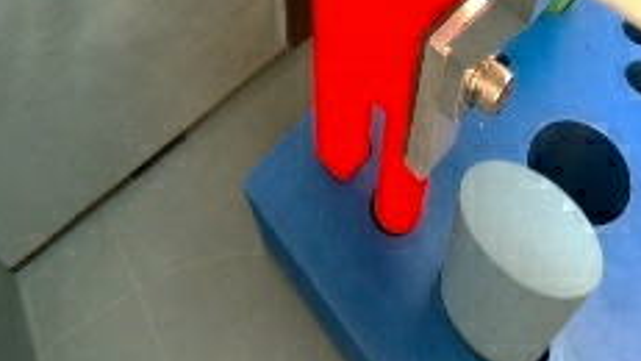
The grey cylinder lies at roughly 4.8 in from the camera.
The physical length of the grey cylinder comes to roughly 2.1 in.
